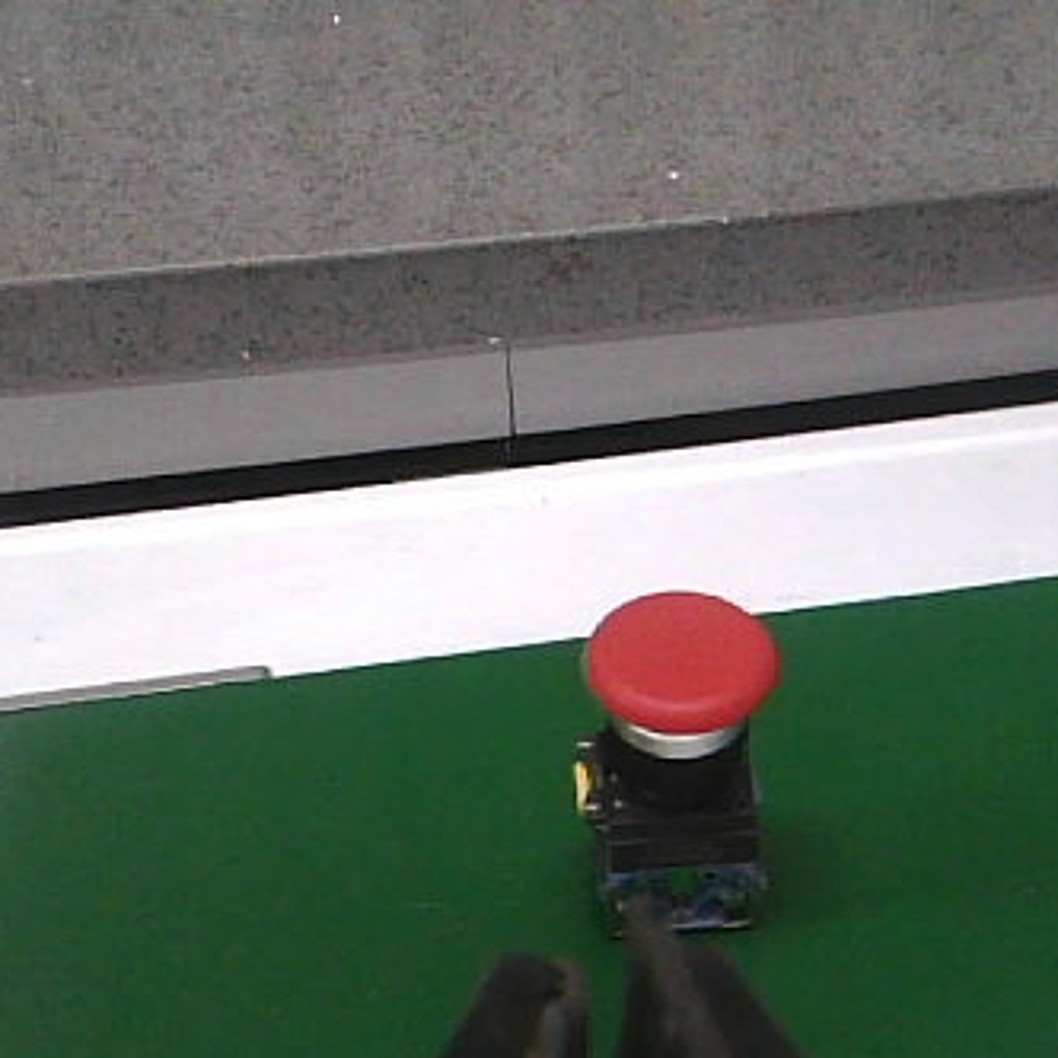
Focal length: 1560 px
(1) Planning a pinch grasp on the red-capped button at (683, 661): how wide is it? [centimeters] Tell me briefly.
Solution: The red-capped button at (683, 661) measures 3.9 centimeters across.
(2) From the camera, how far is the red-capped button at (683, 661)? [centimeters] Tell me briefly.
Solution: Measured from the camera, the red-capped button at (683, 661) is 31.5 centimeters away.
